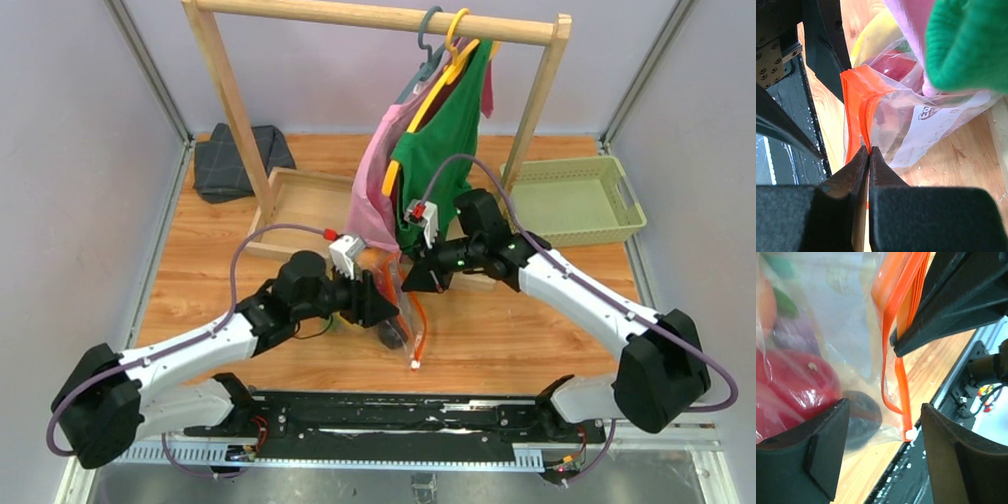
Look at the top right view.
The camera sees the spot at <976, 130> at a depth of 10.4 in.
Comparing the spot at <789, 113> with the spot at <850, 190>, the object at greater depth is the spot at <789, 113>.
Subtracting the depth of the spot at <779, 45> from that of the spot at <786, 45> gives 0.9 in.
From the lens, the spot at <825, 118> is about 14.3 in away.
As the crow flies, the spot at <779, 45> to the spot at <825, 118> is 8.6 in.
